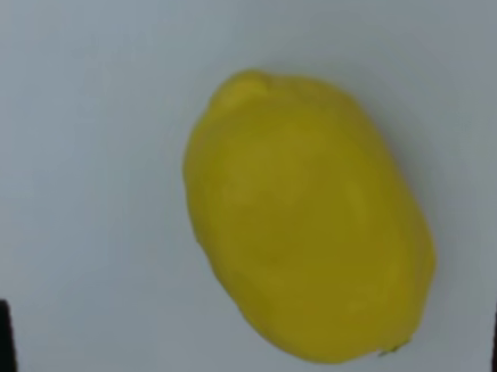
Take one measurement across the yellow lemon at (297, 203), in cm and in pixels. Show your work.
Actual span ≈ 9.0 cm
Opposite edges: (231, 78), (375, 351)
Apparent span = √((375 − 231)² + (351 − 78)²) = 309 px
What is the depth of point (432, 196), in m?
0.237
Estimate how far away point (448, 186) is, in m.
0.236
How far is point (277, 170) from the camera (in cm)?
17.6
